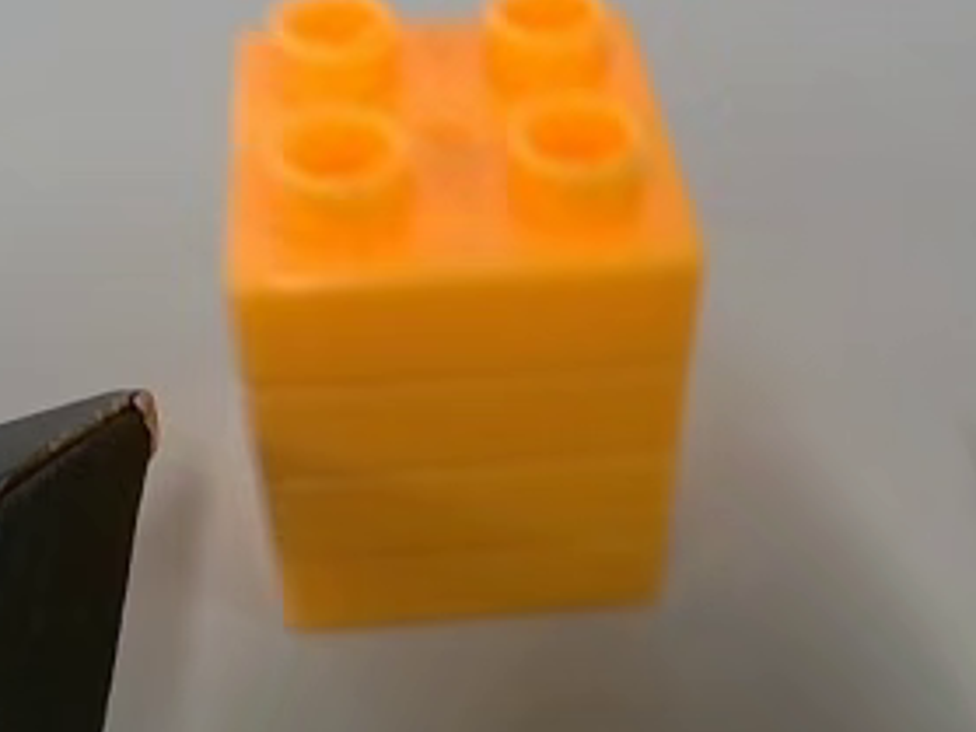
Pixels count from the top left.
Not the length, the width: how wide is the orange-yellow cube? Answer in a sentence. Answer: The real width of the orange-yellow cube is roughly 3.1 cm.
please estimate depth for the orange-yellow cube
Answer in a sentence. Answer: Along the camera's viewing axis, the orange-yellow cube is 9.3 cm out.
What does the orange-yellow cube measure lengthwise? Answer in a sentence. Answer: The longest visible dimension of the orange-yellow cube is 4.8 cm.
